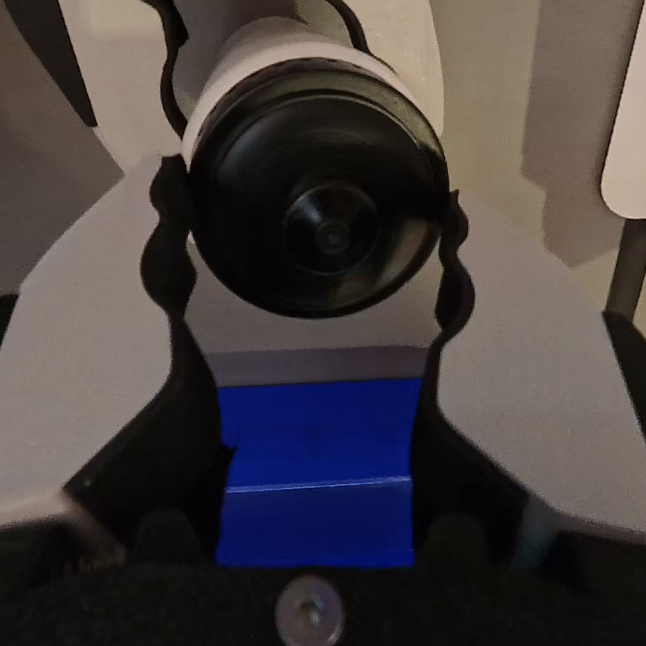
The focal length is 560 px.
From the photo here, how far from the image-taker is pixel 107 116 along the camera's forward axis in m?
0.157

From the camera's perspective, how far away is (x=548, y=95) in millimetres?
322

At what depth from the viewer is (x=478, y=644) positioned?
0.174ft

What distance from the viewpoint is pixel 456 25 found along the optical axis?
0.964 ft

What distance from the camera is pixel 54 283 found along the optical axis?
91mm

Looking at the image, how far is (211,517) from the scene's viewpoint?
0.373 metres
